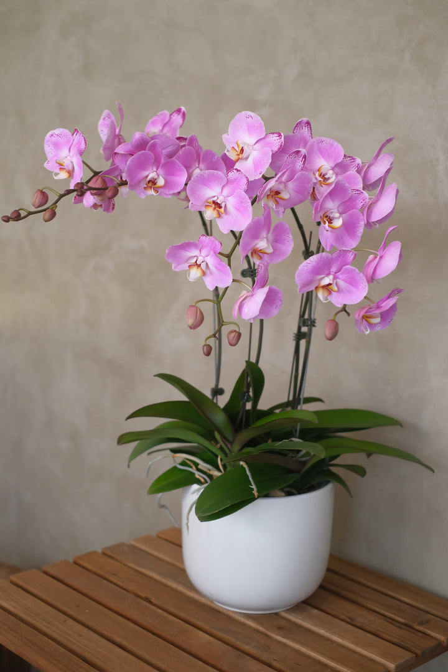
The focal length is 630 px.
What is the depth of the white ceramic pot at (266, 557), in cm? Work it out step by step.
Opposite edges: (182, 548), (329, 548)
Physical span: about 24.2 cm
Apparent span = 329 - 182 = 147 px
Distance from the camera = focal length * physical span / apparent span = 630 * 24.2 / 147 = 103.7 cm
